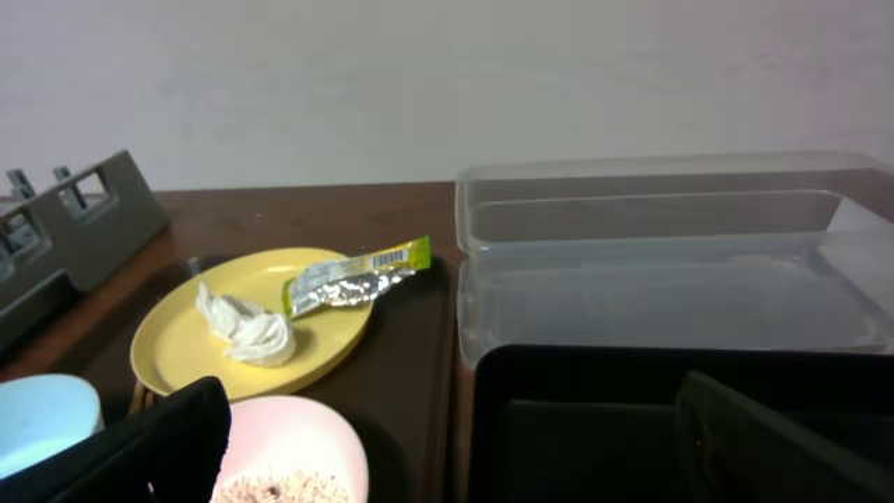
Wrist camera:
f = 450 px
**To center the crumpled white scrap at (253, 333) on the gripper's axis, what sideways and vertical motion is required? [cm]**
left by 14 cm; down by 12 cm

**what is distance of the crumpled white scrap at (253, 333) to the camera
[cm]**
33 cm

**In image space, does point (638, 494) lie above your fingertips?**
no

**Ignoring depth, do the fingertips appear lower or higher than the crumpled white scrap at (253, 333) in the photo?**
lower

